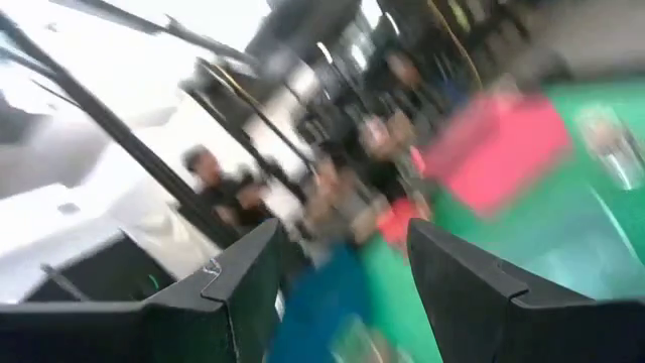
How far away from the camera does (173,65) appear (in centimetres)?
229.5

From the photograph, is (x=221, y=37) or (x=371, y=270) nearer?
(x=371, y=270)

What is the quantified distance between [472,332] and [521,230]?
0.43 metres

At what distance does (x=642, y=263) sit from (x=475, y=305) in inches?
12.20

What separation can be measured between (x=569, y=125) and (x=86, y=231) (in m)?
3.11

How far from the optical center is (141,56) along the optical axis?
2.18 metres

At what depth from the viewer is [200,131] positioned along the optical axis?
2620 millimetres

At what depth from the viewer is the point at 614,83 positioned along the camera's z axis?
1.684 ft

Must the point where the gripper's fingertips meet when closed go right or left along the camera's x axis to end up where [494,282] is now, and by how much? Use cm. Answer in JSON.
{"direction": "right", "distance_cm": 2.5}

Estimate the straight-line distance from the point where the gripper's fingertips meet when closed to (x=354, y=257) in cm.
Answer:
71.2

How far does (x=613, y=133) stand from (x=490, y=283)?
1.299 feet

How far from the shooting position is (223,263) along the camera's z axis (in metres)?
0.07

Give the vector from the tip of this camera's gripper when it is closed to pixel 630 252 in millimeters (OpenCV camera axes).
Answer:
(254, 43, 167)

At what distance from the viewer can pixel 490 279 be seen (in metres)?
0.07

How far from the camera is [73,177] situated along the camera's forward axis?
254.4 centimetres

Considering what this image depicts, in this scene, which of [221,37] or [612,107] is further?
[221,37]

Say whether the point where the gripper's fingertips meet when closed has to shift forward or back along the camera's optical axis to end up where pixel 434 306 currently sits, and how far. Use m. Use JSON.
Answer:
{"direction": "back", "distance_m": 0.020}

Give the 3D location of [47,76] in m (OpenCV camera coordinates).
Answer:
(-0.580, -0.223, 0.693)

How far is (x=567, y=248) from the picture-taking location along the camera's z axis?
0.32 metres

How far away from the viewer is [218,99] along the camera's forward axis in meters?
2.51

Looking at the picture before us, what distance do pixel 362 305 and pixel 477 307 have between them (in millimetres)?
546

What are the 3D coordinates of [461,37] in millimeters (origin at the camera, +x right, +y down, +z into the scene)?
(1082, -1094, 2493)

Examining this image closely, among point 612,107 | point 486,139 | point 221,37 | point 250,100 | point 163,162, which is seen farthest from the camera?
point 250,100

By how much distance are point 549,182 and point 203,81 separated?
247.5cm

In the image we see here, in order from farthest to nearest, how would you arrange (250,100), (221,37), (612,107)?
(250,100), (221,37), (612,107)

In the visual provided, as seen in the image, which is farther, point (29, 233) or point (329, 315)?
point (29, 233)

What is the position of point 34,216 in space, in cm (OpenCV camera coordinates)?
(-219.5, 27.4, 249.9)
